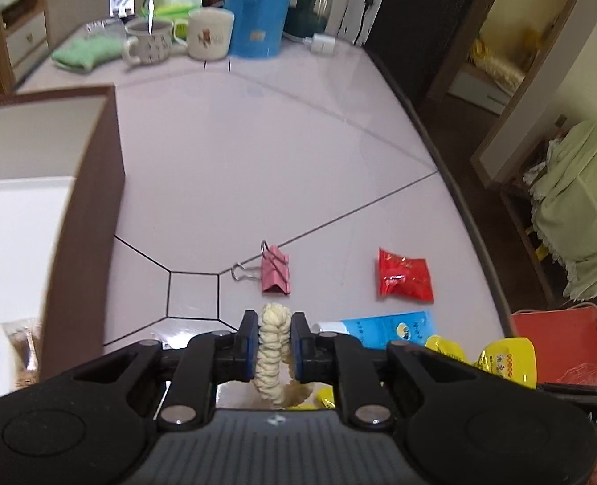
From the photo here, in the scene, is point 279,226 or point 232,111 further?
point 232,111

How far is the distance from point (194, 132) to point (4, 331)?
12.61 inches

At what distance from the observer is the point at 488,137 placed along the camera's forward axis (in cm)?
189.8

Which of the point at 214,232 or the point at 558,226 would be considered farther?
the point at 558,226

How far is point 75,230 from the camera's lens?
6.59 inches

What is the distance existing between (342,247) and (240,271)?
11.4 cm

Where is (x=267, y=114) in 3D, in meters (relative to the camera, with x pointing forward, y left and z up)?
(0.458, 0.044, 0.187)

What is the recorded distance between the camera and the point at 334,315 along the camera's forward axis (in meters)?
0.304

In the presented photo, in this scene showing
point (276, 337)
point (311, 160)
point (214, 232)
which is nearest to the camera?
point (276, 337)

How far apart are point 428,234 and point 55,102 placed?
445mm

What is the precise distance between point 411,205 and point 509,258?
5.194 feet

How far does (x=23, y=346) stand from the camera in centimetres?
18.2

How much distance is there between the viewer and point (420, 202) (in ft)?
1.432

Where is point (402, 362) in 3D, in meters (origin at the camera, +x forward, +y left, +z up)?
(0.083, -0.029, -0.033)

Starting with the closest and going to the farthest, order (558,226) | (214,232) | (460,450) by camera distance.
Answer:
(460,450) → (214,232) → (558,226)

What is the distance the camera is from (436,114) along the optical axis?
236.2 cm

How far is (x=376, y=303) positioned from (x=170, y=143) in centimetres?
30.1

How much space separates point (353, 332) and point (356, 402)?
8.07 inches

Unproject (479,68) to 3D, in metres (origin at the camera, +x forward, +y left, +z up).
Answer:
(2.496, -1.747, 1.631)

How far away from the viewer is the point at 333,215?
0.376 meters

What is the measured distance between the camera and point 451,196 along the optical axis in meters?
0.479

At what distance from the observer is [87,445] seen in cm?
4.3

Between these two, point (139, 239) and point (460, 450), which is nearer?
point (460, 450)
